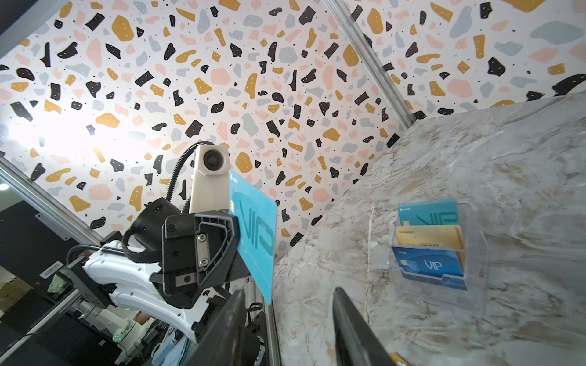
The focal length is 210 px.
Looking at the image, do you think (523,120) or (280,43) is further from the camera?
(280,43)

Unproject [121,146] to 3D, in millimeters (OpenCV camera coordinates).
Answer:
(-514, -98, 633)

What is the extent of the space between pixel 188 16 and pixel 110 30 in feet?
0.73

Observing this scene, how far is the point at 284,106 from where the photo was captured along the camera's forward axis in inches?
27.45

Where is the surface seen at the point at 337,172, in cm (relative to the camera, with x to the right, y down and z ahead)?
(17.8, -2.9, 75.2)

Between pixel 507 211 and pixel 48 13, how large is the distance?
112.8cm

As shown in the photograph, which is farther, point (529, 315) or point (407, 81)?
point (407, 81)

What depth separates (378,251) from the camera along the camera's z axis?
0.42 metres

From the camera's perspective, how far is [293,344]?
1.308ft

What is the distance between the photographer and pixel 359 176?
0.77m

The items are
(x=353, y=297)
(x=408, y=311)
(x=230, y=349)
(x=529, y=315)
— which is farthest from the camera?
(x=353, y=297)

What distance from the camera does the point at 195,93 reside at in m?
0.65

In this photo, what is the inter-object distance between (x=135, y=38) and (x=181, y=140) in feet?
0.99

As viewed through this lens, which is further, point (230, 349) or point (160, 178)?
point (160, 178)

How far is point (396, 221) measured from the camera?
442mm

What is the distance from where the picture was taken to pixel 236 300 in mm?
83

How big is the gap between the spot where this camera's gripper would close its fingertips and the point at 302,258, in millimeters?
528

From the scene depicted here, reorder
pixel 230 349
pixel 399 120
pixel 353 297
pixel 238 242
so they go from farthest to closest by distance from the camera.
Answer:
1. pixel 399 120
2. pixel 353 297
3. pixel 238 242
4. pixel 230 349

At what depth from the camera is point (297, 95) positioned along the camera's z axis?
699 mm

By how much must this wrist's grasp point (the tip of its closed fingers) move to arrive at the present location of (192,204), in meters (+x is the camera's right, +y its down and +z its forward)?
(-0.105, -0.026, 0.132)

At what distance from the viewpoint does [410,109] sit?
2.394 feet

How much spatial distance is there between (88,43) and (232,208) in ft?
2.59

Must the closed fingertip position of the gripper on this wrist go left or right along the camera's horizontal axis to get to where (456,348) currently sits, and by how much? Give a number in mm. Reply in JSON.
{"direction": "right", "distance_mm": 195}

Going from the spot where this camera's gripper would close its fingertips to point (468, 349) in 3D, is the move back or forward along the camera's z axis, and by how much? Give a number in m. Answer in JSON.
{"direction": "forward", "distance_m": 0.135}

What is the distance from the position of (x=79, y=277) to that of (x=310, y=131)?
2.150 ft

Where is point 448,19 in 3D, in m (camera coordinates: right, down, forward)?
(0.362, -0.341, 0.464)

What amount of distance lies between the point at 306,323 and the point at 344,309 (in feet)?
1.32
